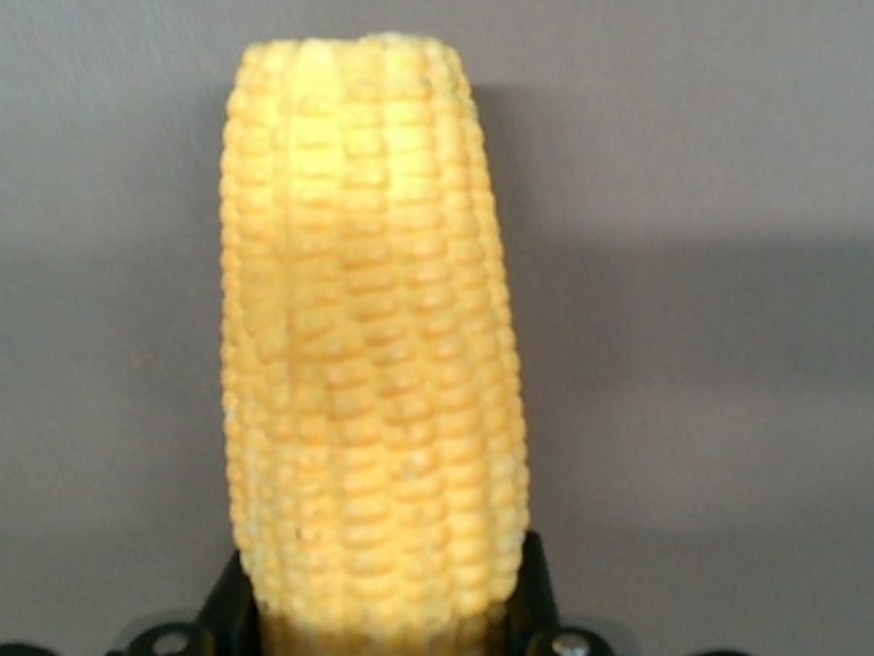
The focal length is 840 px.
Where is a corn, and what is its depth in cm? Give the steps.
Pixel: (376, 475)
Edges: (224, 424), (522, 405)
Apparent size = √((522 − 224)² + (424 − 405)²) = 299 px
True size ≈ 4.5 cm
Distance from the camera = focal length × true size ÷ apparent size = 840 × 4.5 ÷ 299 = 12.6 cm
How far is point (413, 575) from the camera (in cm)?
11.9
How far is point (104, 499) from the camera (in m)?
0.173
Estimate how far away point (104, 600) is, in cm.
17.6
